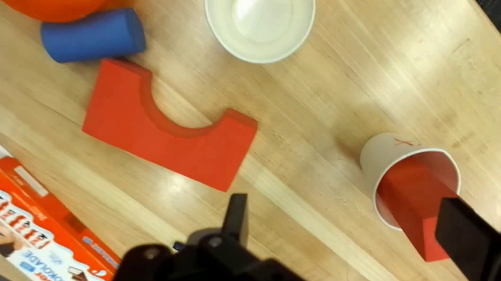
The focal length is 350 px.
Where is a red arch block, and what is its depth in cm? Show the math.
Location: (201, 152)
Endpoints: (94, 91), (244, 157)
Size in pixels = sqrt((244 - 94)^2 + (157 - 91)^2) = 164 px
True size ≈ 14.9 cm
Depth = focal length * true size / size in pixels = 350 * 14.9 / 164 = 31.8 cm
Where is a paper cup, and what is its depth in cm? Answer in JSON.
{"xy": [388, 148], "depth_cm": 33.0}
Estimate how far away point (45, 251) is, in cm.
39.2
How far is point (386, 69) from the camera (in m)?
0.35
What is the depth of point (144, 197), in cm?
40.0
